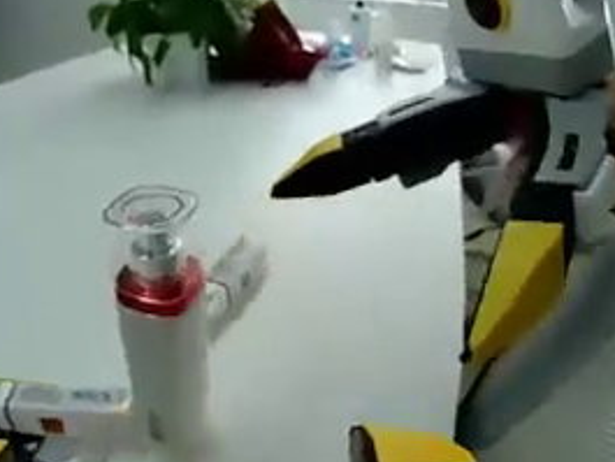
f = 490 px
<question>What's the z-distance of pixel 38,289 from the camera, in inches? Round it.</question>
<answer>about 16 in</answer>
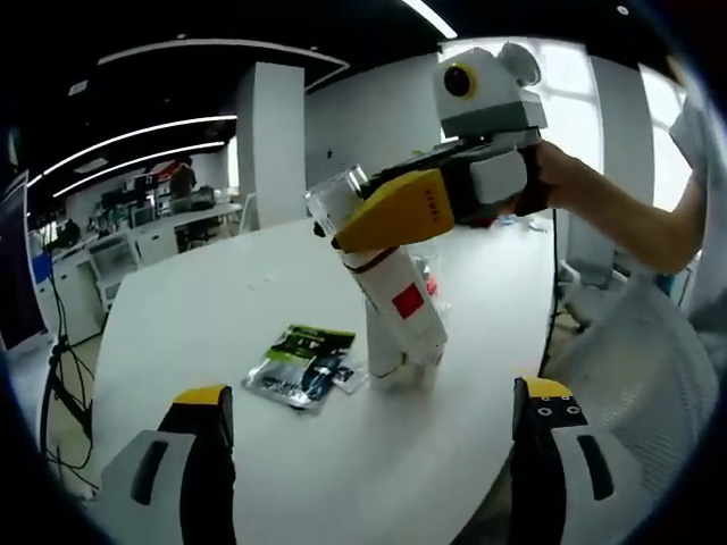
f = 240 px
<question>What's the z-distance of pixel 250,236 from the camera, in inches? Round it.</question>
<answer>about 38 in</answer>
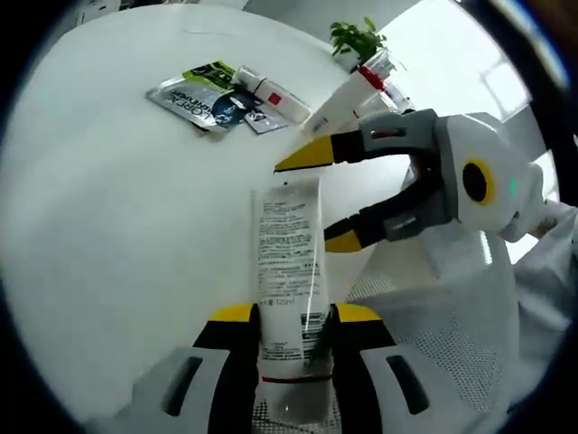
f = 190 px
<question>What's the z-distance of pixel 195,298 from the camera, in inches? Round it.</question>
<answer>about 4 in</answer>
